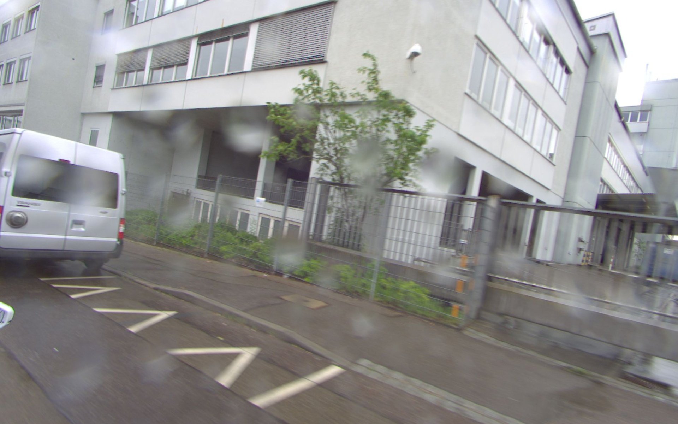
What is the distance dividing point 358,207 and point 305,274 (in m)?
2.61

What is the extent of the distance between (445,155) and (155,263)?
30.1 feet

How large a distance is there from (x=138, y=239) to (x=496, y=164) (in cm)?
1380

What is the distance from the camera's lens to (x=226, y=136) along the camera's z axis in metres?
21.8

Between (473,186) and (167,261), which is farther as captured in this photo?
(473,186)

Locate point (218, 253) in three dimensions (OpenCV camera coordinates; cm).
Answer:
(-323, 81, 924)

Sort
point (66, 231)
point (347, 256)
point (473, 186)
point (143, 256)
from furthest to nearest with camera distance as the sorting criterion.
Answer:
point (473, 186), point (143, 256), point (347, 256), point (66, 231)

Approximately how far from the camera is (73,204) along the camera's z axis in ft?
19.6

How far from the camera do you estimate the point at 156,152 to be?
23.1m

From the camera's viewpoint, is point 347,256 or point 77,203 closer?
point 77,203

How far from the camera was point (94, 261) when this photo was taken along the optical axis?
666cm

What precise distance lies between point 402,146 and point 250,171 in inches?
698

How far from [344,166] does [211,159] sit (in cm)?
1502

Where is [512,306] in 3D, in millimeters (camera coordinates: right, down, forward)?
(3085, 1467, 6264)

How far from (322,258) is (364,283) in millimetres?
1192

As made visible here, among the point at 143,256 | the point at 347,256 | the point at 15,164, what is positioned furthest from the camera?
the point at 143,256

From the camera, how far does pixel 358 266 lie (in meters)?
7.80

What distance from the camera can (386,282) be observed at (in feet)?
23.5

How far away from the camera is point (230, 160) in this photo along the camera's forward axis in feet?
73.9

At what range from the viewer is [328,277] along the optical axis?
7.21 m

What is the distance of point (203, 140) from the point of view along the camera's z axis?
20.7 metres

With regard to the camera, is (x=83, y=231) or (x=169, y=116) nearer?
(x=83, y=231)

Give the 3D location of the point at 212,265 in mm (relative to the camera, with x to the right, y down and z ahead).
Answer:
(-3123, 1020, 8499)
